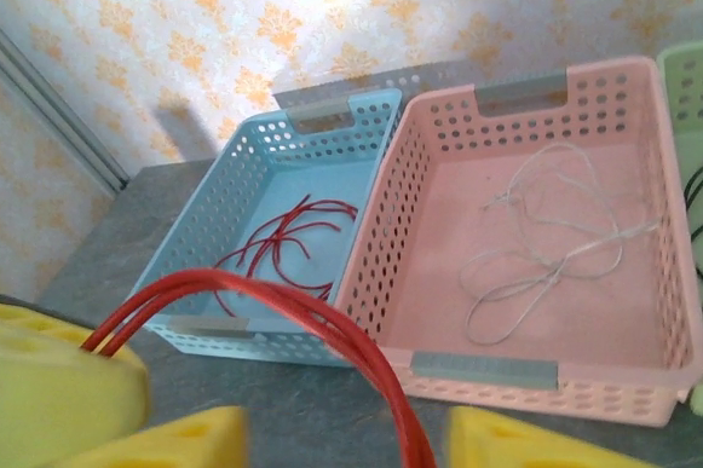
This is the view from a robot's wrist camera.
The distance from the gripper fingertips to the pink basket at (610, 348) is what? No need to be exact. Reply in plain English.
Answer:
It measures 29 cm.
Q: in the gripper's own frame, how should the end effector translate to align with the green basket at (696, 67)? No need to be exact. Reply in plain English.
Answer:
Move the gripper 28 cm to the right and 4 cm up.
What advance is still needed to bring the fingertips level with the green basket at (696, 67)? No need to be exact. Reply in plain English.
Answer:
34 cm more.
